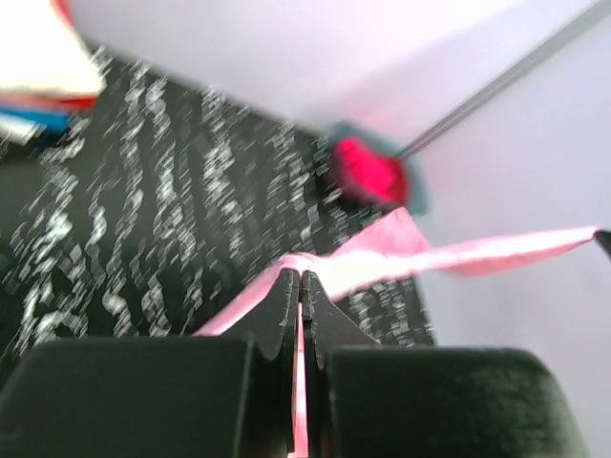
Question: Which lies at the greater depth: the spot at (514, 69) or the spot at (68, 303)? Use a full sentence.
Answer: Checking the spot at (514, 69) against the spot at (68, 303), the farther from the camera turns out to be the spot at (514, 69).

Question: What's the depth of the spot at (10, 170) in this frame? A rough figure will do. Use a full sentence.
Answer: The distance between the lens and the spot at (10, 170) is 0.53 m.

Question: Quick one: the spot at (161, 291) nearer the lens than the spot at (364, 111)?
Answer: yes

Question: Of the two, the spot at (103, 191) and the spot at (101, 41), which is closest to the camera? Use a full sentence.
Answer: Between the spot at (101, 41) and the spot at (103, 191), the nearer to the camera turns out to be the spot at (103, 191).

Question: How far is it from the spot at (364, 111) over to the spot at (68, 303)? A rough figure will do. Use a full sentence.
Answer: The spot at (364, 111) and the spot at (68, 303) sit about 0.84 m from each other.

